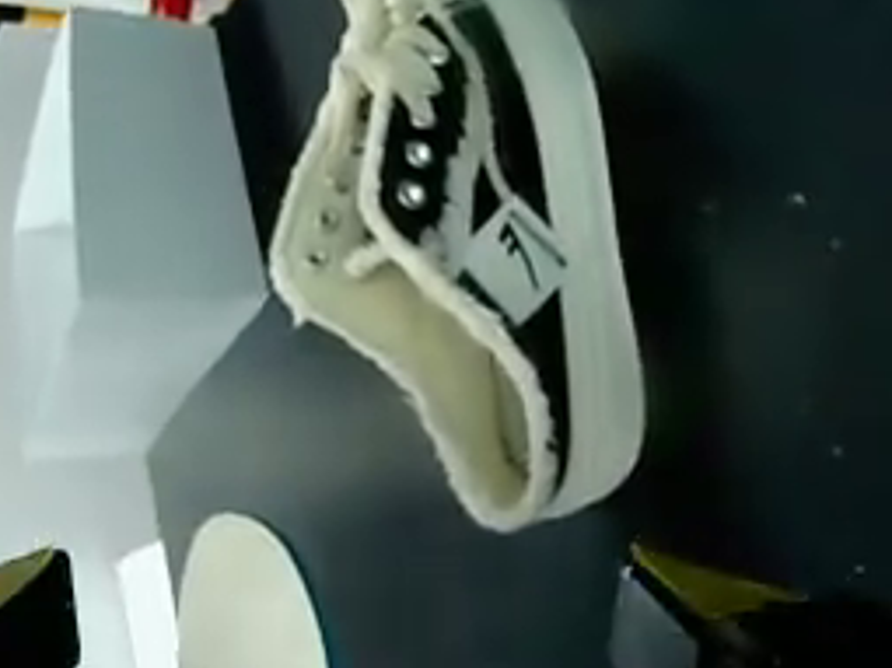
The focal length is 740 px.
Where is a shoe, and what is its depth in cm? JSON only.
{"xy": [470, 225], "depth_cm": 25.3}
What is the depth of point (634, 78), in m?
0.266
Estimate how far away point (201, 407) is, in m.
0.658
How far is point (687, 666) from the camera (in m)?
0.081
